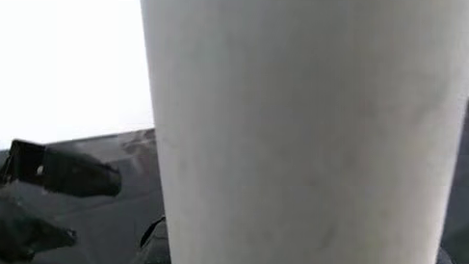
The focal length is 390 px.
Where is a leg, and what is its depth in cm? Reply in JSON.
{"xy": [308, 171], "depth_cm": 4.4}
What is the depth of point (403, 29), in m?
0.04
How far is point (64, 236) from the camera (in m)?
0.21
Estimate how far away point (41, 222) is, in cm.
20.2
